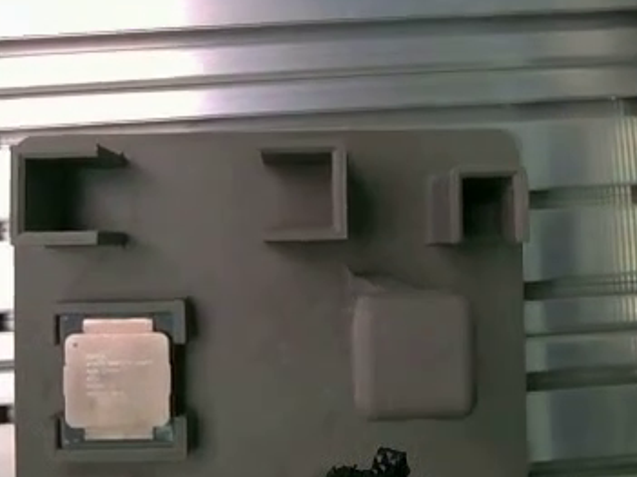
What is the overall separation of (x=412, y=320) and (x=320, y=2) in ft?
0.63

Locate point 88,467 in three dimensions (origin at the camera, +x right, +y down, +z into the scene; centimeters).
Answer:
(-9.7, 9.7, 30.5)

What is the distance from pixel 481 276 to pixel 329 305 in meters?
0.07

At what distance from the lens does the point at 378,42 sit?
31.7cm

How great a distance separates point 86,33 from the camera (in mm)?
314

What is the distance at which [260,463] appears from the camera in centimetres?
30.9

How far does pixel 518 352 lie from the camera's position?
313 millimetres

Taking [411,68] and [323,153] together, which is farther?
[411,68]

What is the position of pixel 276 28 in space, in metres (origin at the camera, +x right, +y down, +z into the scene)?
(-0.018, -0.093, 0.316)

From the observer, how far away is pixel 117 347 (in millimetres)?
292

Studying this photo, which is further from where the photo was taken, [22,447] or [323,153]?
[22,447]

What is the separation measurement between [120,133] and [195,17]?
6.1 centimetres

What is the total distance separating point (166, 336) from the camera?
0.29 meters

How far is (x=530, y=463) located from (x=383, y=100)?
0.565ft

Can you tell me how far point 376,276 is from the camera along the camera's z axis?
308mm

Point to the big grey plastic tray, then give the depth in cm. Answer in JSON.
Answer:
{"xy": [285, 318], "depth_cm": 30.9}

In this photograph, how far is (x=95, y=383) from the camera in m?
0.29
